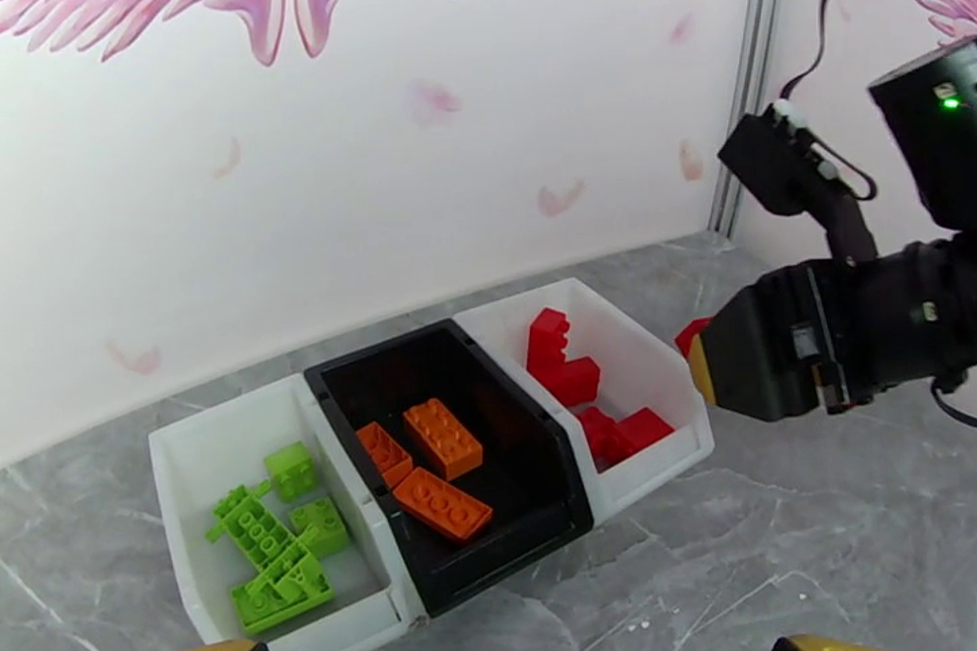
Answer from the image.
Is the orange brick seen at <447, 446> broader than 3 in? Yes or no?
no
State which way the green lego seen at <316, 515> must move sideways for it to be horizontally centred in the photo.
right
